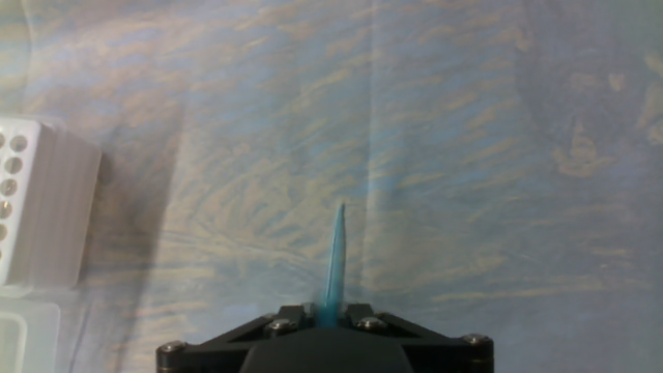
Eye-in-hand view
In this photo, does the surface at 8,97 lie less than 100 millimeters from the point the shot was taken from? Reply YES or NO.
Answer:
NO
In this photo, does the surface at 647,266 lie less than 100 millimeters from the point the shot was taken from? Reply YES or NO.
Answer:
NO
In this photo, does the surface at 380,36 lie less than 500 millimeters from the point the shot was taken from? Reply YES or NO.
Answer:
YES
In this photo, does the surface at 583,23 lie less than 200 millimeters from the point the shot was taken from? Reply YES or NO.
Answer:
NO
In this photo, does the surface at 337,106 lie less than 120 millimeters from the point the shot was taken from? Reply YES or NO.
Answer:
NO
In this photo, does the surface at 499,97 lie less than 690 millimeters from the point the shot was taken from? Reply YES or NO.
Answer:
YES
